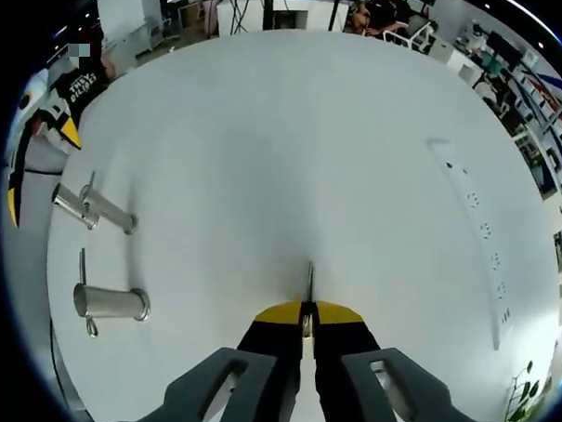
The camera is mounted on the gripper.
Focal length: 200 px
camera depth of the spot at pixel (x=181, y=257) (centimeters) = 13
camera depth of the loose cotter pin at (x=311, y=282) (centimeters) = 12
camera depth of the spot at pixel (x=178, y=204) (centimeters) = 15
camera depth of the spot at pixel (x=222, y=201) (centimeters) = 15
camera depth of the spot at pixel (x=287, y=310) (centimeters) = 10
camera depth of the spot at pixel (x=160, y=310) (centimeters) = 11
